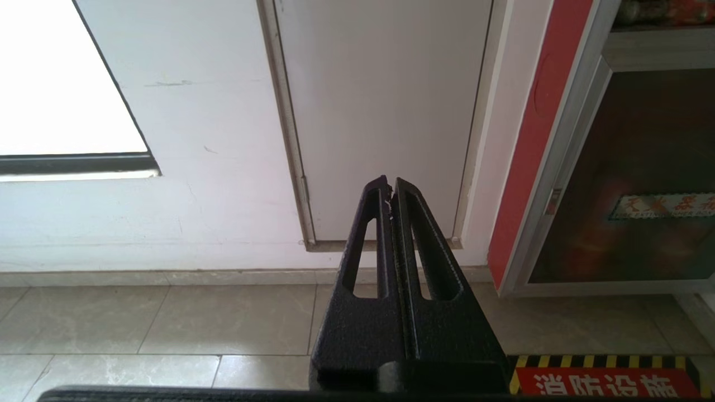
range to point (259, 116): 0.99 meters
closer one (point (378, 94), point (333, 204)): Point (378, 94)
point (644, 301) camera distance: 1.27 meters
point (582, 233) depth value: 0.99 meters
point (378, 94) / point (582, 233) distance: 0.68 meters
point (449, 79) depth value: 0.94 meters
